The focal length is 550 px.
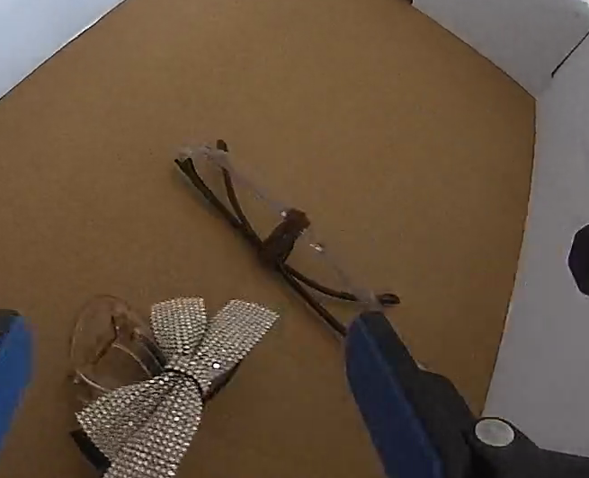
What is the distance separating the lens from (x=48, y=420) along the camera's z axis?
19.4 cm

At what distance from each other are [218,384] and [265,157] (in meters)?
0.142

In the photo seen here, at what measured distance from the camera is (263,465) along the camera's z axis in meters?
0.223

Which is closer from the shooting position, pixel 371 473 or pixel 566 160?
pixel 371 473

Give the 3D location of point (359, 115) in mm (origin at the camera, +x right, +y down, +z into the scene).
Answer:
(42, -76, 340)

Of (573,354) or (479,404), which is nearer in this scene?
(573,354)

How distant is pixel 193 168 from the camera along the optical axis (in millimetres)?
268

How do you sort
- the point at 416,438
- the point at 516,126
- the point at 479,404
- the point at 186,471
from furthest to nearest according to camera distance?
the point at 516,126
the point at 479,404
the point at 186,471
the point at 416,438

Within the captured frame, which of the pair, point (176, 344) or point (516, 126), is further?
point (516, 126)

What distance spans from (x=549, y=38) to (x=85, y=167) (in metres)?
0.370

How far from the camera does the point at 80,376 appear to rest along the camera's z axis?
20.4 centimetres

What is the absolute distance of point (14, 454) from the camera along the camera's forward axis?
18.3 cm

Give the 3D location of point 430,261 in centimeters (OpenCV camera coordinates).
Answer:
(7.8, 1.3, 31.0)

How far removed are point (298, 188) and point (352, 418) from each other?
12.2 cm

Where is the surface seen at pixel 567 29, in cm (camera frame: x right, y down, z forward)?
(22.9, -15.8, 38.7)

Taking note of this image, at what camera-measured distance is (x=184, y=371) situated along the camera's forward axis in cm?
17.5

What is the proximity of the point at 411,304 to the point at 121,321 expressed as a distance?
15.1 centimetres

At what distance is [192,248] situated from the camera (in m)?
0.254

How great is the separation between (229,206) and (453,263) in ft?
0.452

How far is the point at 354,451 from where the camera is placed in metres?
0.243

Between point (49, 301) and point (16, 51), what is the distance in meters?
0.119

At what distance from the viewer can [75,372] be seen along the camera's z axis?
20.5 centimetres

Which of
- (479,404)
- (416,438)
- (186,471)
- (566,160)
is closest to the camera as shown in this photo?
(416,438)
